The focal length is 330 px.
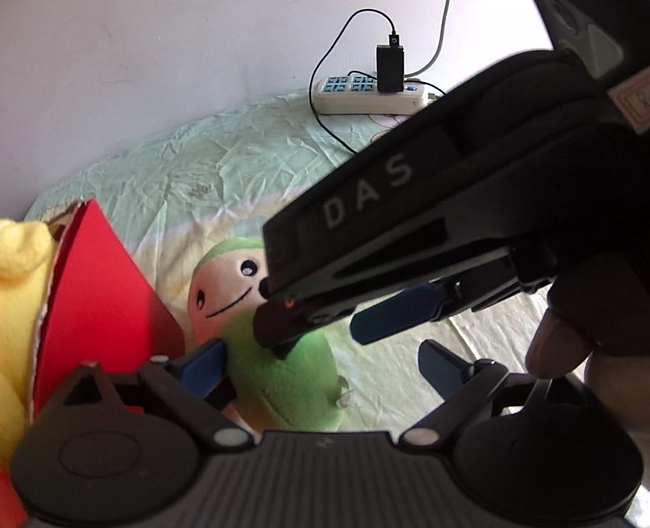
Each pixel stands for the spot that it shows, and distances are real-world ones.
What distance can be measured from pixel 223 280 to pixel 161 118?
468mm

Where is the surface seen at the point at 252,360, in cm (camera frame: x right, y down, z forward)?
(-3.1, 4.2, 13.3)

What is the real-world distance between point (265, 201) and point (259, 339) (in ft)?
0.687

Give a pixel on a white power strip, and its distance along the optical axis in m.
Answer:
(369, 96), 0.408 m

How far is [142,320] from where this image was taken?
0.162m

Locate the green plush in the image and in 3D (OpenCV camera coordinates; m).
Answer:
(282, 366), at (-0.018, 0.044, 0.134)

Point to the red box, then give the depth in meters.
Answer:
[95,288], 0.120 meters

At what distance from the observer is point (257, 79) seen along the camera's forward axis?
0.486m

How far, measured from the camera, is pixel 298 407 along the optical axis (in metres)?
0.131

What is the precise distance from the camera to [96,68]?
1.182 ft

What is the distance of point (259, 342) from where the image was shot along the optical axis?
0.134m

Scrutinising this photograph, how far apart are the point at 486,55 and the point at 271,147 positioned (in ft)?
1.792

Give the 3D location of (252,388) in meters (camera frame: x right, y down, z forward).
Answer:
(-0.032, 0.054, 0.131)

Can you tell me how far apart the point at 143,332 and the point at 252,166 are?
258mm

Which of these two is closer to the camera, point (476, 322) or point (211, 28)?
point (476, 322)

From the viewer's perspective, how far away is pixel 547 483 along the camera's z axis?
36 millimetres

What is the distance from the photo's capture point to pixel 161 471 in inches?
1.69

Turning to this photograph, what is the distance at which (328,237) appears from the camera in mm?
65

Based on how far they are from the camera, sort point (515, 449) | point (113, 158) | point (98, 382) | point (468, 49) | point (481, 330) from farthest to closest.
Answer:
point (468, 49), point (113, 158), point (481, 330), point (98, 382), point (515, 449)

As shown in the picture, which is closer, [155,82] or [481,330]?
[481,330]
